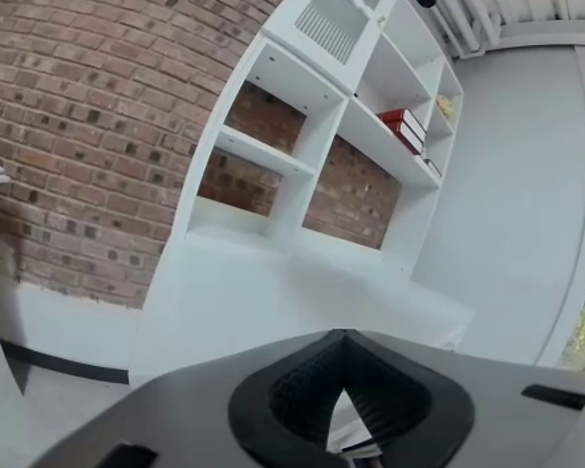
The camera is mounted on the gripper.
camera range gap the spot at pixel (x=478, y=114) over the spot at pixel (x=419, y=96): 0.207 metres
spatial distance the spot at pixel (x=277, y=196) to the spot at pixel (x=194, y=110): 0.417 metres
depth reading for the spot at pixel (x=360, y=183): 0.974 metres
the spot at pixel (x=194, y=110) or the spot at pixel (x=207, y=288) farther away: the spot at pixel (x=194, y=110)
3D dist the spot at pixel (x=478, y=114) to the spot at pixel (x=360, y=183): 1.062 metres
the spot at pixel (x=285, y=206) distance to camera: 0.627 metres
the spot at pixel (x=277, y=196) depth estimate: 0.703 metres
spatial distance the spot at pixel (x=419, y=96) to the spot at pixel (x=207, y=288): 1.037 metres
